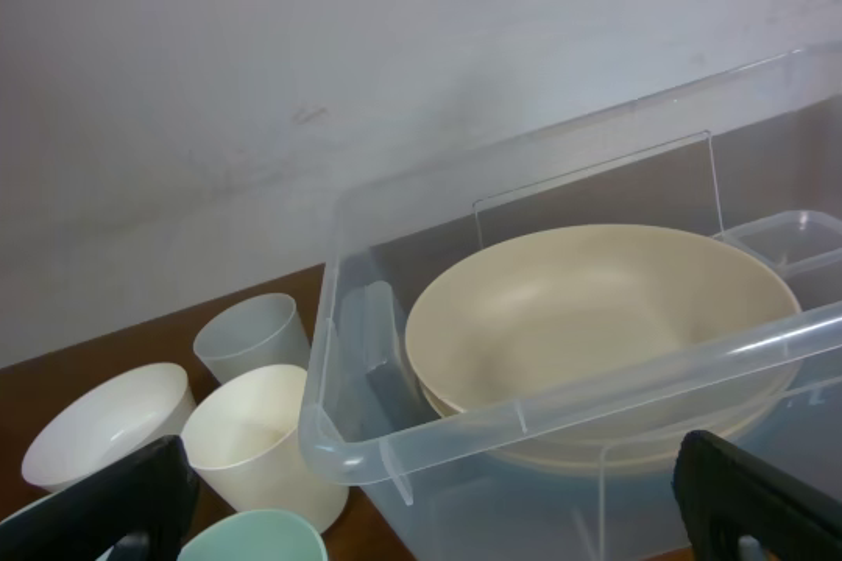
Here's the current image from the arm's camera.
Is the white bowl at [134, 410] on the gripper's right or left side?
left
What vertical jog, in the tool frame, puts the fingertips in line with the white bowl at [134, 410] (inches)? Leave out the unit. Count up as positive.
-8.3
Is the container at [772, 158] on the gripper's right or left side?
right
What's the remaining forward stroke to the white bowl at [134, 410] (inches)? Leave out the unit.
10.2
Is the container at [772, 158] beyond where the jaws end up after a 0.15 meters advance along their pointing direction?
Yes.
